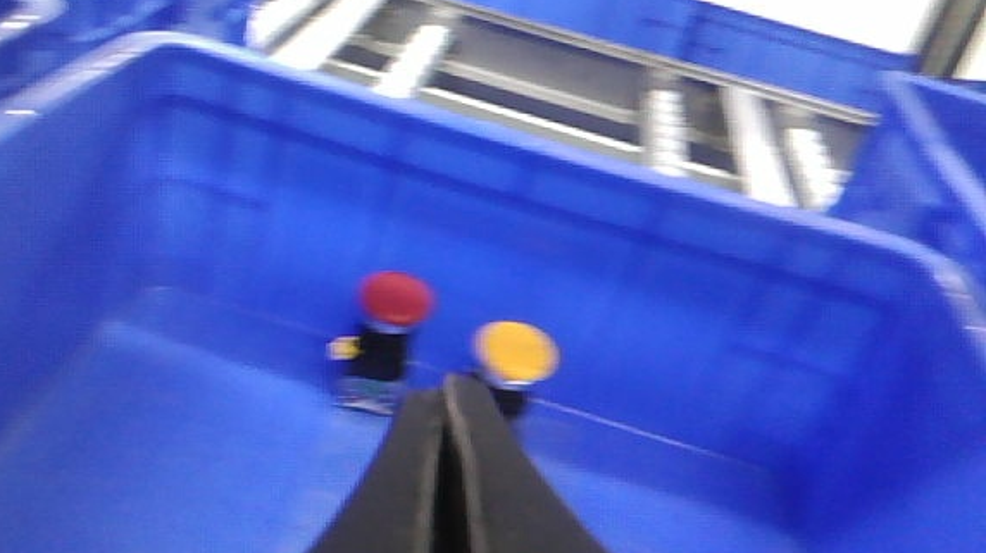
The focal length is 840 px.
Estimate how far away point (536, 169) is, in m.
0.42
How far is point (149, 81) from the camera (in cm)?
42.5
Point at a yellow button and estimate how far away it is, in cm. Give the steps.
Position in the image: (516, 354)
Opposite edges: (474, 352), (557, 352)
Size in pixels = 557 - 474 = 83 px
Actual size ~ 4.1 cm
Depth = focal length * actual size / size in pixels = 840 * 4.1 / 83 = 41.5 cm
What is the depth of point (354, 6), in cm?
97.5
